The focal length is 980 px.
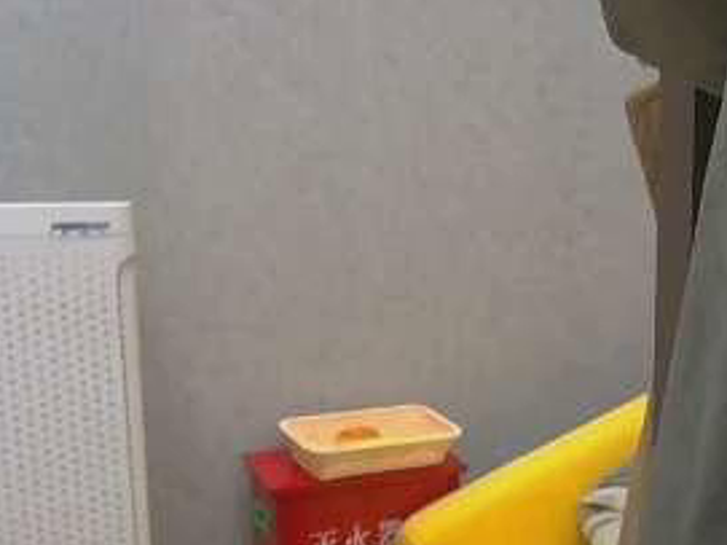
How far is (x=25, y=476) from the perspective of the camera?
4.382 ft

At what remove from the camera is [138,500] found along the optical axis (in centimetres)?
138.5

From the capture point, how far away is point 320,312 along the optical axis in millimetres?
1883

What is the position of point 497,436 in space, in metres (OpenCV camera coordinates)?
(0.291, 0.348, 2.044)

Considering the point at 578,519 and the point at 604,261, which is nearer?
the point at 578,519

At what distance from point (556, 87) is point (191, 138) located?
75.4 cm

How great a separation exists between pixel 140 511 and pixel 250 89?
0.785m

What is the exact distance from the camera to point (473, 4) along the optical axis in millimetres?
1940

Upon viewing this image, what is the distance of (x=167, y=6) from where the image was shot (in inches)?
68.53

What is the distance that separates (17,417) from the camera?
1.329m

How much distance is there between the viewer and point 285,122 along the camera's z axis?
5.998 ft

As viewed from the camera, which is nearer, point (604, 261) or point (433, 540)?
point (433, 540)

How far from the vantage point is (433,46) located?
1.918m

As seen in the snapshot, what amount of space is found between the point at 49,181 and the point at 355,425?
2.192ft

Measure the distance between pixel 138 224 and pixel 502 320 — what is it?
75.8 centimetres

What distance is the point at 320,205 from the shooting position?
73.36 inches

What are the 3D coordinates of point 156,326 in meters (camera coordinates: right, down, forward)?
(-0.357, 0.098, 1.775)

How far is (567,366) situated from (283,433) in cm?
67.4

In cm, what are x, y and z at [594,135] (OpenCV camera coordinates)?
(49.7, -29.0, 207.0)

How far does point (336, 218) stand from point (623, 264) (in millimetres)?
674
